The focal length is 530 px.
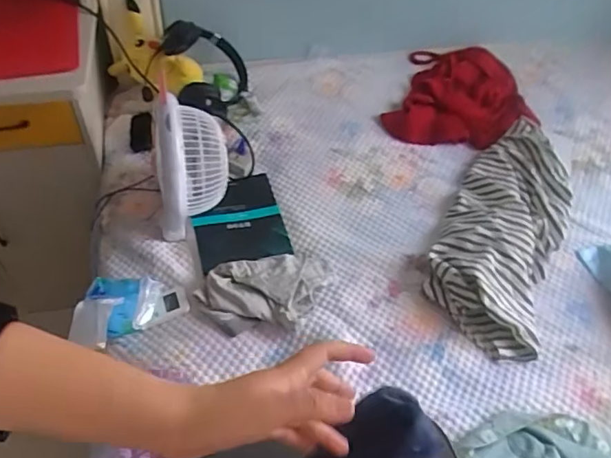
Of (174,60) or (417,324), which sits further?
(174,60)

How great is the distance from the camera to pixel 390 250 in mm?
1127

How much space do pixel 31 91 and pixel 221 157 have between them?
1.275ft

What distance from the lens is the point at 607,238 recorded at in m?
1.186

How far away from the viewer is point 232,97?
1.386 m

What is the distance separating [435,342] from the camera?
98.3cm

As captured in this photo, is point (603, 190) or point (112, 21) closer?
point (603, 190)

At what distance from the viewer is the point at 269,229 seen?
1.157 m

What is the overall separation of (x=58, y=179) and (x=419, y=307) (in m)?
1.188

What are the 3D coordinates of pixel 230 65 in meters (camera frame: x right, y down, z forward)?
(-0.204, -0.445, 1.447)

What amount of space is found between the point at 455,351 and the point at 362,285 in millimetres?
216

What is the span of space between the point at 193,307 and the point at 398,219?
49.2cm

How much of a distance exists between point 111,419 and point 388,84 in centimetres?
123.1

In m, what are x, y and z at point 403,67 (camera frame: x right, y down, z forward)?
(0.263, -0.435, 1.436)

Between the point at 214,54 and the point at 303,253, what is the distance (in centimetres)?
65.1

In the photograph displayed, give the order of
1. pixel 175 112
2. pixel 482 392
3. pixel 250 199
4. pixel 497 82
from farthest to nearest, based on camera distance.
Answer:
1. pixel 497 82
2. pixel 250 199
3. pixel 175 112
4. pixel 482 392

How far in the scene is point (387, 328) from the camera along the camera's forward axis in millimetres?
996

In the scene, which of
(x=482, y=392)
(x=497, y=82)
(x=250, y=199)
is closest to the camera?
(x=482, y=392)

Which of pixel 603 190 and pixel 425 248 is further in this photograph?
pixel 603 190

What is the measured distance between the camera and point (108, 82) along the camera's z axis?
4.844 ft

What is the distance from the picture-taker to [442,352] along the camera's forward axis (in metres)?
0.970

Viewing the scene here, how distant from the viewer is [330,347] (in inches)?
16.14

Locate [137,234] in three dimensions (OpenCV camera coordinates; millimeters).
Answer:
(-360, 13, 1122)
